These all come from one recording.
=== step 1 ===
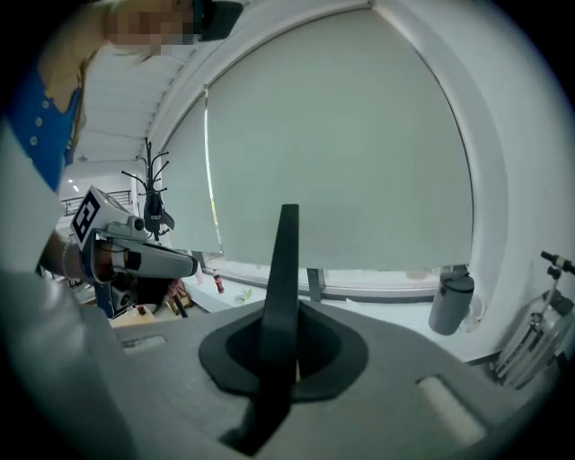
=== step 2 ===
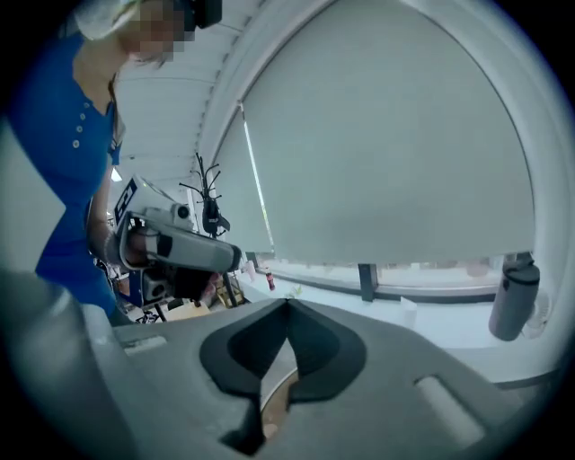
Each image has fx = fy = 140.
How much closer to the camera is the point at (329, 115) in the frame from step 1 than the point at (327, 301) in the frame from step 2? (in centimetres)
32.0 cm.
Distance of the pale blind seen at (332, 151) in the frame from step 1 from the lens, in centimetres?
64.5 cm.
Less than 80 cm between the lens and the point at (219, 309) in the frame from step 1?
No.
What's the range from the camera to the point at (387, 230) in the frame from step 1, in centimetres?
58.6 cm.
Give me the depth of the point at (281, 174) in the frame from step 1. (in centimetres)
80.6 cm.
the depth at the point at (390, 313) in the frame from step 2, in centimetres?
59.1 cm.
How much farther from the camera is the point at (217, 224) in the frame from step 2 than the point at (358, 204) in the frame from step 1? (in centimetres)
46.0 cm.
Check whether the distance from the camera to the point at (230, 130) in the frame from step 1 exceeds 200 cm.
No.
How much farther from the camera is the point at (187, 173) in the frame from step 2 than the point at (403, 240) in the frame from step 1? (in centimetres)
244.5 cm.
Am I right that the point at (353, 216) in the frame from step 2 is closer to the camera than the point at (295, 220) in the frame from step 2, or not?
Yes.
